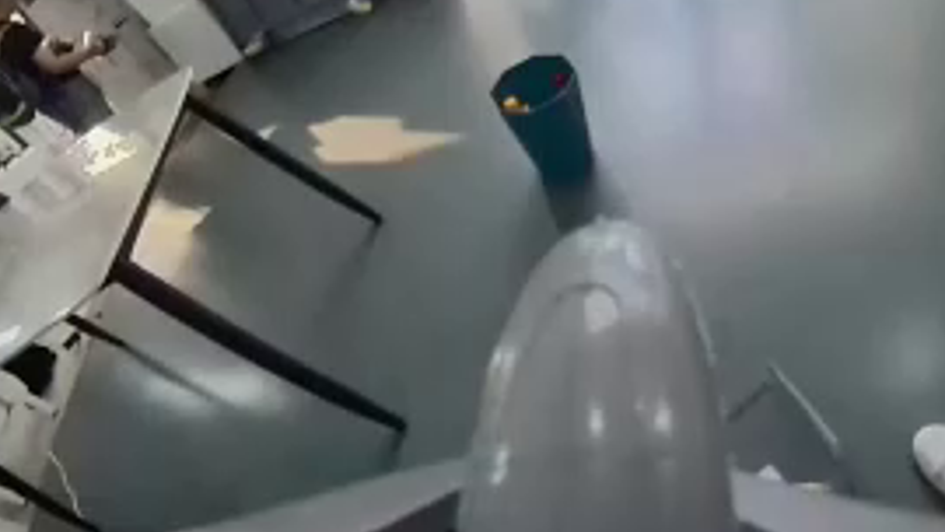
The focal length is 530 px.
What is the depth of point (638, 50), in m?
1.595
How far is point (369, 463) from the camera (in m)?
1.040
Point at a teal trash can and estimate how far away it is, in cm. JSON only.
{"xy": [540, 113], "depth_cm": 117.2}
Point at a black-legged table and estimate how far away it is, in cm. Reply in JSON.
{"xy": [78, 229], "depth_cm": 69.4}
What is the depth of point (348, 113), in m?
2.006
